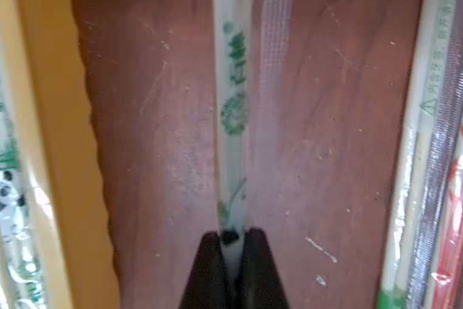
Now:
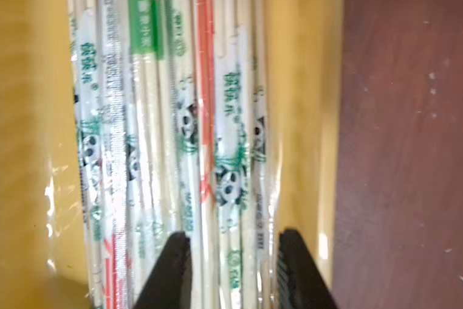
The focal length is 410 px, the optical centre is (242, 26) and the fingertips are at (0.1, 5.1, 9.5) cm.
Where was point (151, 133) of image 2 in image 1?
out of view
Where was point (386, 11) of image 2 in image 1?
out of view
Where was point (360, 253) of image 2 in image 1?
[192, 232]
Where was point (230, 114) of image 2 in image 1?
out of view
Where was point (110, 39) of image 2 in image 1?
out of view
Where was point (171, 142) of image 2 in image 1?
out of view
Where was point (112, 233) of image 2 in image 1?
out of view
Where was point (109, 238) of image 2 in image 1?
out of view
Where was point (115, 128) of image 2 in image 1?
out of view
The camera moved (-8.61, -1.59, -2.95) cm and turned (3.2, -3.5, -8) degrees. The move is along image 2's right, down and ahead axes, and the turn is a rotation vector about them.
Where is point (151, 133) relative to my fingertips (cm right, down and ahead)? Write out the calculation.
Match in image 1: out of view, so can't triangulate
Depth ≈ 19.8 cm
Right of the camera ≈ -4.4 cm
Down from the camera ≈ 4.8 cm
From the fingertips = (right, down, depth) - fingertips = (-4.4, 4.8, 19.8) - (0.1, 5.1, 9.5) = (-4.5, -0.3, 10.3) cm
Is that point where the fingertips would close? no
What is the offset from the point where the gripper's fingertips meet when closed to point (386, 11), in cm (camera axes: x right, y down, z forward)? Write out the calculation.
Match in image 1: out of view, so can't triangulate
Depth ≈ 20.3 cm
Right of the camera = (x - centre x) · depth / focal length = (386 - 242) · 20.3 / 410 = 7.1 cm
Down from the camera = (y - centre y) · depth / focal length = (11 - 26) · 20.3 / 410 = -0.7 cm
From the fingertips = (right, down, depth) - fingertips = (7.1, -0.7, 20.3) - (0.1, 5.1, 9.5) = (7.0, -5.8, 10.8) cm
Is that point where the fingertips would close? no
